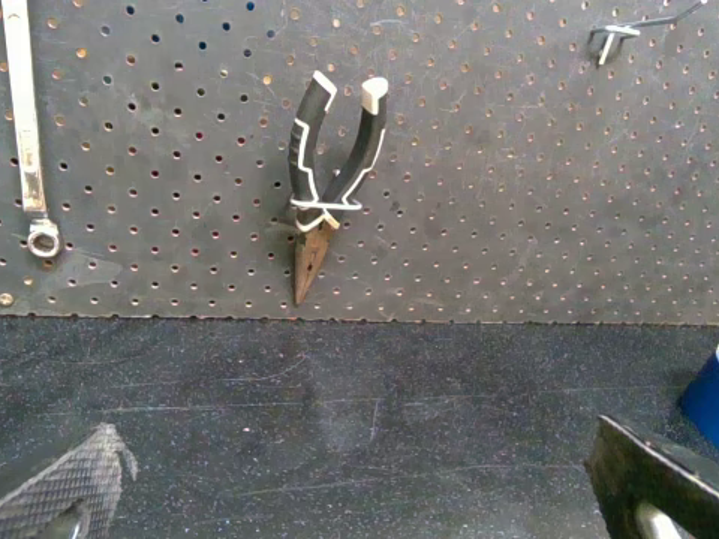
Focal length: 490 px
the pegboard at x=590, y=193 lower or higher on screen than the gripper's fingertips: higher
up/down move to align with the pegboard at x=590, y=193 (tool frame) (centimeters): down by 4.4
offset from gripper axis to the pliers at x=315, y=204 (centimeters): left by 3.1, down by 2.3
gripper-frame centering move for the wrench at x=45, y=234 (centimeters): left by 20.0, down by 4.0
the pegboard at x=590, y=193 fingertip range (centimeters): 36.6
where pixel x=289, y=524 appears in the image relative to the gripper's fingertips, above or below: below
